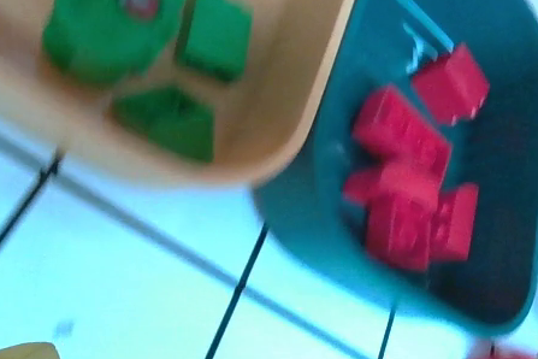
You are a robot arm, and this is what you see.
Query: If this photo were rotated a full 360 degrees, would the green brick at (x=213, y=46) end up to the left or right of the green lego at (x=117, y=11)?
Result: right
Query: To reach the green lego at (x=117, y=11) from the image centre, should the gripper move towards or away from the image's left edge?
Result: towards
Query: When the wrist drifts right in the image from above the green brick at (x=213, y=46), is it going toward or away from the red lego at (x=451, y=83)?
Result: toward
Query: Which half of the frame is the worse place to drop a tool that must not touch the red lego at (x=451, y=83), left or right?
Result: right
